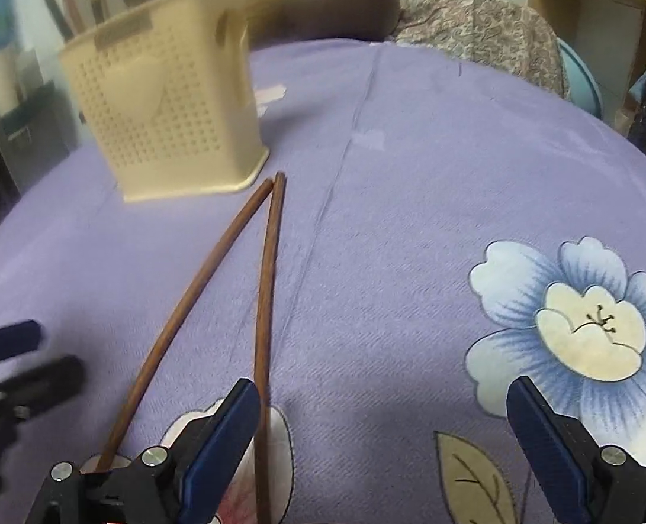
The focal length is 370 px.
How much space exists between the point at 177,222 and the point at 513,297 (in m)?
0.226

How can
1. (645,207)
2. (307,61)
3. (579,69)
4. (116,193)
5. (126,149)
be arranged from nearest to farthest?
(645,207)
(126,149)
(116,193)
(307,61)
(579,69)

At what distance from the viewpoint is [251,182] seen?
26.9 cm

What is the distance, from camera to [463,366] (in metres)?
0.143

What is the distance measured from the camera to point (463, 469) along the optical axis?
0.371 feet

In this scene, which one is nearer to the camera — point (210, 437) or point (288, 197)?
point (210, 437)

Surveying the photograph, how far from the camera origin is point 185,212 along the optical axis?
0.856 feet

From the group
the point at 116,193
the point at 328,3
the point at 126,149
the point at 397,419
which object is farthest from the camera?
the point at 328,3

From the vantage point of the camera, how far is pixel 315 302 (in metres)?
0.182

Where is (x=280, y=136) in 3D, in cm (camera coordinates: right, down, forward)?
(-4.2, -11.5, 32.2)

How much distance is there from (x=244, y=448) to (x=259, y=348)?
0.070 metres

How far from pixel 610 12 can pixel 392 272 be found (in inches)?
45.79

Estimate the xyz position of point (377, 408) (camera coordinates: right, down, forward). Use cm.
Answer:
(2.1, 6.0, 13.8)

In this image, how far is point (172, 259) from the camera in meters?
0.224

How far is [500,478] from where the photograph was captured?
0.107 m

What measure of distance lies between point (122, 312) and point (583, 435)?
0.233 metres

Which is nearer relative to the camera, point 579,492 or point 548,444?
point 579,492

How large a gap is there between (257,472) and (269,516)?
0.063 feet

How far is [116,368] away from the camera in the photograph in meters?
0.172

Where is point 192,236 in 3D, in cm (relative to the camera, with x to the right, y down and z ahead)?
(-8.9, -1.8, 23.7)

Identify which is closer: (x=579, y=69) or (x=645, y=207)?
(x=645, y=207)

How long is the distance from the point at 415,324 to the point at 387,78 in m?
0.341

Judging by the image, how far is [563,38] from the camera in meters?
0.864
